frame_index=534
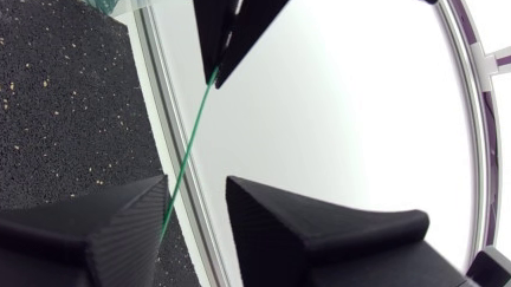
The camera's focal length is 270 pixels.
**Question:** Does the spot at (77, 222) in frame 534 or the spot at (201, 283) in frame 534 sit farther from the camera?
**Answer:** The spot at (201, 283) in frame 534

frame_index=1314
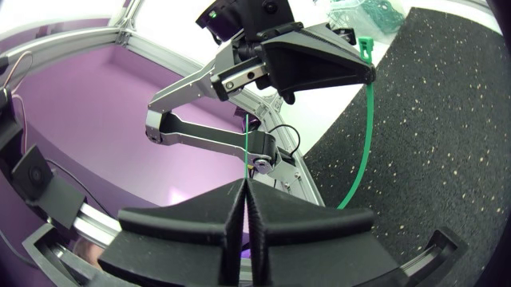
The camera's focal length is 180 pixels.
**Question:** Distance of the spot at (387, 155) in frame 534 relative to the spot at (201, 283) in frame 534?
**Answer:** 0.510 meters

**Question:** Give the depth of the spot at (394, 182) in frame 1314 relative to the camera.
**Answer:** 0.228 meters

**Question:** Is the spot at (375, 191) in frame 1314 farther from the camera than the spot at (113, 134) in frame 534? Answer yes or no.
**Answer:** No

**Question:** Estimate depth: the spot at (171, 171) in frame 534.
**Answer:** 0.557 meters

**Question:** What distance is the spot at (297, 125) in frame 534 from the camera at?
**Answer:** 0.593 meters

